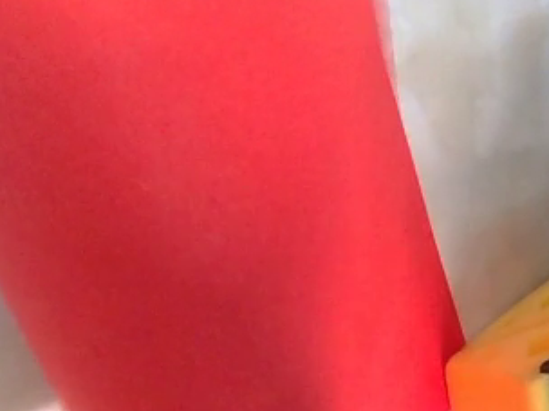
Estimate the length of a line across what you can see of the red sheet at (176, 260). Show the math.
True size ≈ 8.0 cm
Edge pixels: (29, 338), (404, 140)
Size in the image = √((404 - 29)² + (338 - 140)²) = 424 px
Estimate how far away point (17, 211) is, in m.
0.109
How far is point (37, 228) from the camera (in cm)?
11.0
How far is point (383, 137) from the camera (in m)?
0.140
